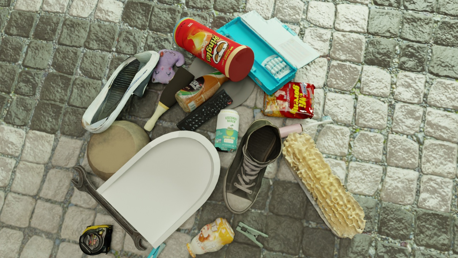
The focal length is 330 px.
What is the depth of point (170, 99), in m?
0.820
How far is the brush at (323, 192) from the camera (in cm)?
76.8
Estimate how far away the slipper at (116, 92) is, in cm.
83.4
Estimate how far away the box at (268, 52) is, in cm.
84.5
